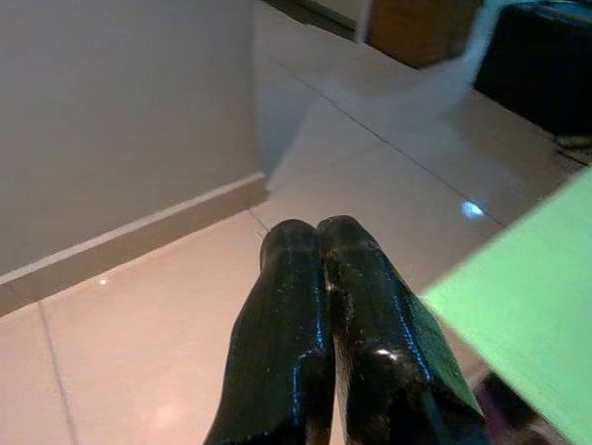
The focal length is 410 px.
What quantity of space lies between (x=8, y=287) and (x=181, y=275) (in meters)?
0.356

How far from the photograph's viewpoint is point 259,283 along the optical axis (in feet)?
0.244

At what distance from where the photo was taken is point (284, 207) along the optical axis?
109.0cm

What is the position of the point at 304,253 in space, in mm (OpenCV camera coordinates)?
(2, 6, 75)

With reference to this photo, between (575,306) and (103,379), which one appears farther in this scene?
(103,379)

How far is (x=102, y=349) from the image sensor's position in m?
0.822

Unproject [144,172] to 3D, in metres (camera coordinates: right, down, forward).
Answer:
(-0.329, -0.108, 0.863)

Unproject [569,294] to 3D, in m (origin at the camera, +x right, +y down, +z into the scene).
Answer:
(0.170, 0.045, 0.255)

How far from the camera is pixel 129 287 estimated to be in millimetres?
918

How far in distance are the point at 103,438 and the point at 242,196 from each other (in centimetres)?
59.7

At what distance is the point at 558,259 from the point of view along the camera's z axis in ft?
0.901

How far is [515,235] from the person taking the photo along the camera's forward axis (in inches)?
11.35

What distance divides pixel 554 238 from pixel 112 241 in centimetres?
86.9

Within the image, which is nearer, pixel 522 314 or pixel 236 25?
pixel 522 314

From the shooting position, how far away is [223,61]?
81.3 cm

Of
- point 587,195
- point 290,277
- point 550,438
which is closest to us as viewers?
point 290,277

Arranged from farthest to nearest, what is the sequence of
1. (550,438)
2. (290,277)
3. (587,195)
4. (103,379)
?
1. (103,379)
2. (587,195)
3. (550,438)
4. (290,277)

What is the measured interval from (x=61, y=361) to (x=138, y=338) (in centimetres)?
15.3

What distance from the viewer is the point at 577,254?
10.94 inches

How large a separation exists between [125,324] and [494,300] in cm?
79.7

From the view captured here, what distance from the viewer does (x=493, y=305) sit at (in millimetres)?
247
